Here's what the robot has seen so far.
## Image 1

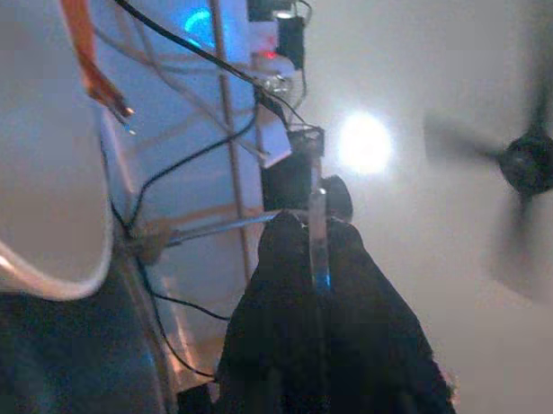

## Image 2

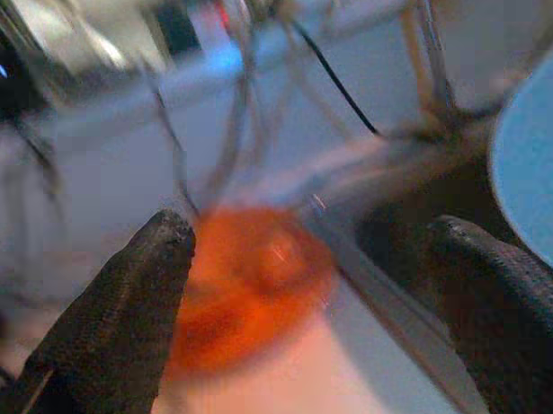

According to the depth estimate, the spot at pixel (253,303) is 33 cm from the camera.
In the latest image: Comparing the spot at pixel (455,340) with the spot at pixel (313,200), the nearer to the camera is the spot at pixel (455,340).
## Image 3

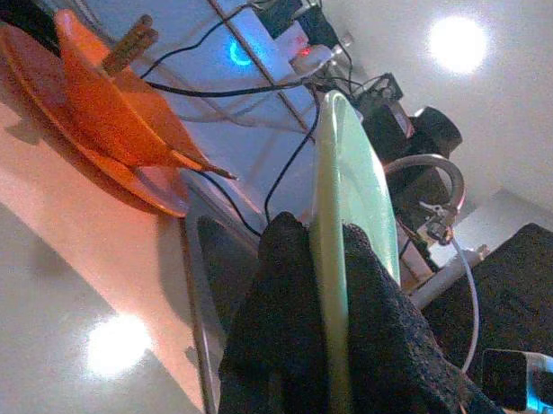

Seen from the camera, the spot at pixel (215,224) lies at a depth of 49 cm.
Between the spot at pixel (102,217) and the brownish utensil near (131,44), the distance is 12 cm.
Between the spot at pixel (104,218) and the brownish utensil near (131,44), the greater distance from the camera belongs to the spot at pixel (104,218).
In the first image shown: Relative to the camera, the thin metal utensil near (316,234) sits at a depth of 8 cm.
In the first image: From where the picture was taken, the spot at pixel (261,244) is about 8 cm away.
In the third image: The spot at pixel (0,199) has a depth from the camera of 19 cm.
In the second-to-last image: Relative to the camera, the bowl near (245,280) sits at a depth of 35 cm.
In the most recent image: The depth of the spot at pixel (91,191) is 27 cm.
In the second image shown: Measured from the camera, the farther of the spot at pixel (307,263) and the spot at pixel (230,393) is the spot at pixel (307,263).
